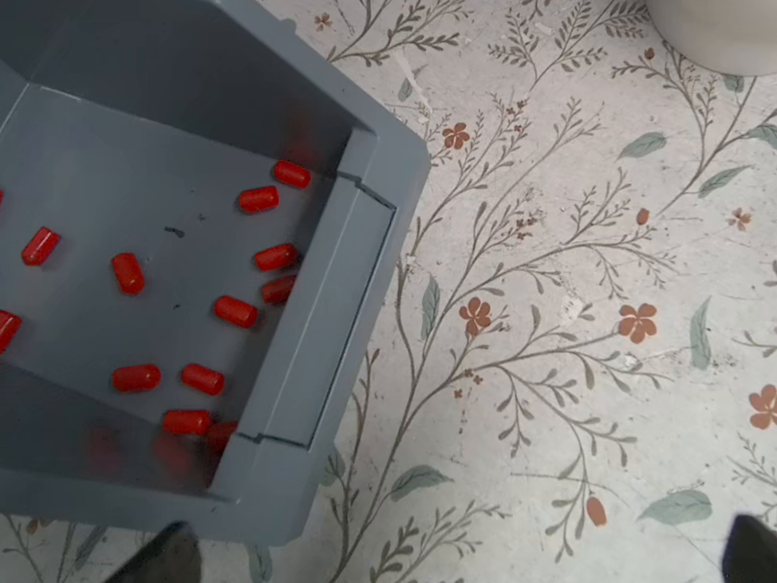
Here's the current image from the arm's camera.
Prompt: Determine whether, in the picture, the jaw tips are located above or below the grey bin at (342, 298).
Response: The jaw tips appear below the grey bin at (342, 298) in the picture.

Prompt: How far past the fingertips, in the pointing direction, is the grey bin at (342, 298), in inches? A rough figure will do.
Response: Roughly 4 in.

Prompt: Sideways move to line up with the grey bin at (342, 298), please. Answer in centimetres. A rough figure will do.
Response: That's 4 cm to the left.

